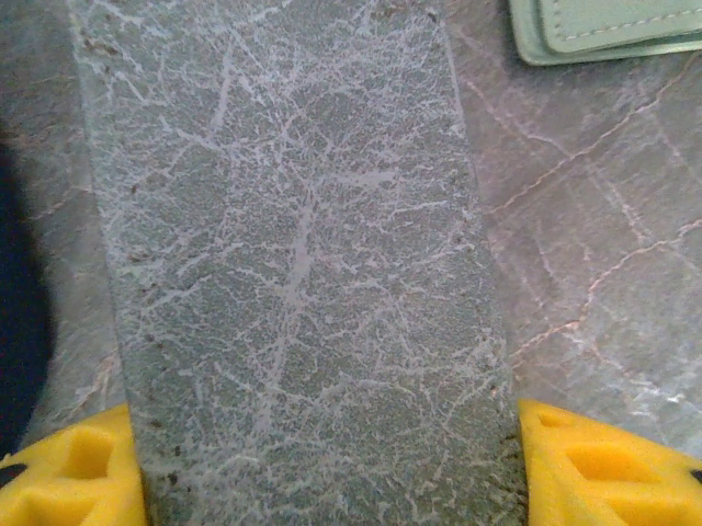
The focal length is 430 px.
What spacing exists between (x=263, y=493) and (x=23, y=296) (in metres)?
0.10

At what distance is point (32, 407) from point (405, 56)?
0.435ft

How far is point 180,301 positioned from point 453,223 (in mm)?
48

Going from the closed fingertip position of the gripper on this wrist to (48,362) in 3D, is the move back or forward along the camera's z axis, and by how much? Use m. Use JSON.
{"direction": "forward", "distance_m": 0.027}

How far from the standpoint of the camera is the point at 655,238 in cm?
11.0

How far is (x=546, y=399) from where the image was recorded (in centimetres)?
11.0

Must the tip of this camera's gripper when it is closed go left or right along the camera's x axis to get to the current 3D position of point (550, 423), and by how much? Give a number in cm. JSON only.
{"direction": "right", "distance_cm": 3.6}

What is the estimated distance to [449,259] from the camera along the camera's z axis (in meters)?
0.08

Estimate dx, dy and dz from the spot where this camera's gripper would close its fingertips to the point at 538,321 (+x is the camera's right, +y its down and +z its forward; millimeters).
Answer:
(47, -19, 18)

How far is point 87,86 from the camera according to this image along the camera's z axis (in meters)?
0.07

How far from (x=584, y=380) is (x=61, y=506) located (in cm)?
11.2

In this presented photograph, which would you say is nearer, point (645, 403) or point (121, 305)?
point (121, 305)

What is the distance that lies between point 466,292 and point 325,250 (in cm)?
2.6

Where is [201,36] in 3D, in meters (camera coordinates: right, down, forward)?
(-0.026, -0.037, 0.071)

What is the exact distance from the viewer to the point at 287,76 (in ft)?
0.24

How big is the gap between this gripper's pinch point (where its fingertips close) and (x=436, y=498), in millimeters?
25

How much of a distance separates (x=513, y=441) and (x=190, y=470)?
0.181 ft

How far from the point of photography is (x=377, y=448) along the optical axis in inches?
2.82

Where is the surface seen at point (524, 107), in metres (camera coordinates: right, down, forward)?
(0.045, -0.041, 0.114)

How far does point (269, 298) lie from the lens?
0.230 ft

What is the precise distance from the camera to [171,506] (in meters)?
0.07

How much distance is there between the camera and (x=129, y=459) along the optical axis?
0.218 ft

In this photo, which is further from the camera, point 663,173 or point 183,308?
point 663,173

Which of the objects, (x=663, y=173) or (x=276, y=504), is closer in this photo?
(x=276, y=504)

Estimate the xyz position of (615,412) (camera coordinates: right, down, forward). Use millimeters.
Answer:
(67, 39, 109)
